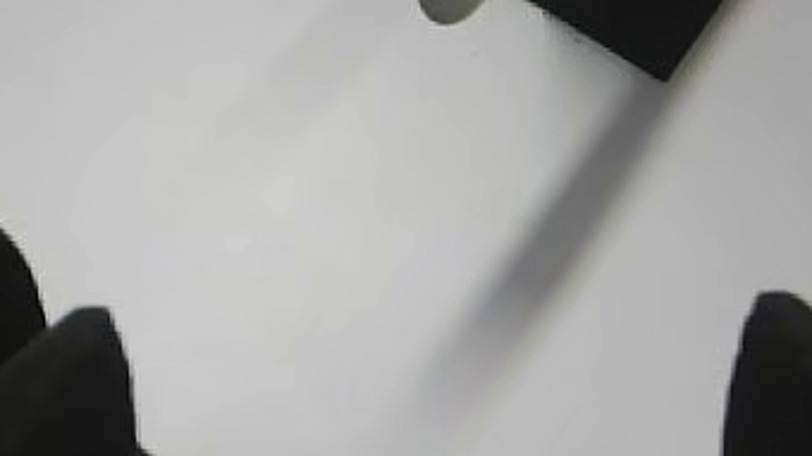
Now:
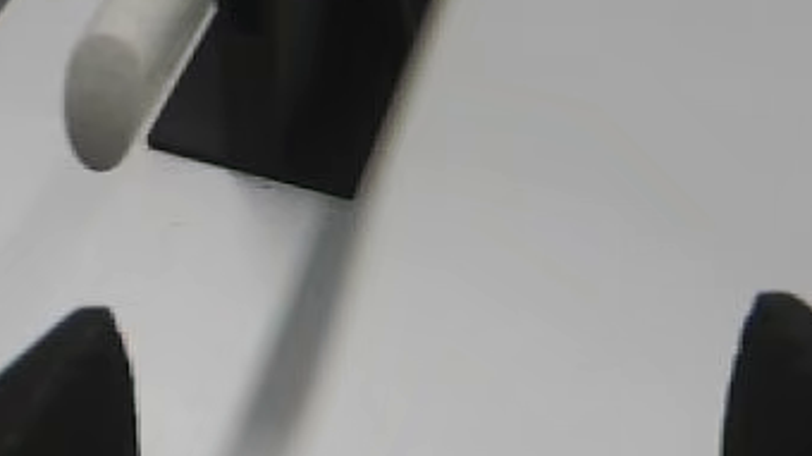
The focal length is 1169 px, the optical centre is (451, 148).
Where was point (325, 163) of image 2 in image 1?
[648, 34]
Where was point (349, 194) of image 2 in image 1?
[664, 75]
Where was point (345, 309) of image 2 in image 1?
[625, 194]
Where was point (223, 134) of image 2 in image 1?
out of view
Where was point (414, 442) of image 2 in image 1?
[659, 358]
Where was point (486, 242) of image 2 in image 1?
[795, 167]
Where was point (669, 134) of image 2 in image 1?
out of view
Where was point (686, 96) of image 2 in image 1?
out of view
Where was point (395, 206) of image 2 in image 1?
[707, 98]
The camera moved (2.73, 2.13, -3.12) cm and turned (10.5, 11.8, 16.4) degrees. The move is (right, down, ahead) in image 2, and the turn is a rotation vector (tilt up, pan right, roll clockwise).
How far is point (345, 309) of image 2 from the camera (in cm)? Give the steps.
Match in image 1: (625, 194)
Lens distortion: small
Corrected for the turn = (625, 194) rotated by (-10.5, -11.8, -16.4) degrees = (424, 391)
Shift in y = 391 − 309 = 82 px
Pixels from centre = 391 − 148 = 243 px
Depth = (focal length × move down − pixels from centre × move ahead) / shift = (1169 × 2.13 − 243 × (-3.12)) / 82 = (2489.97 − (-758.16)) / 82 = 3248.13 / 82 = 39.6 cm
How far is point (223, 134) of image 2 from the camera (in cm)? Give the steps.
Match in image 1: out of view, so can't triangulate
Depth ≈ 40.6 cm
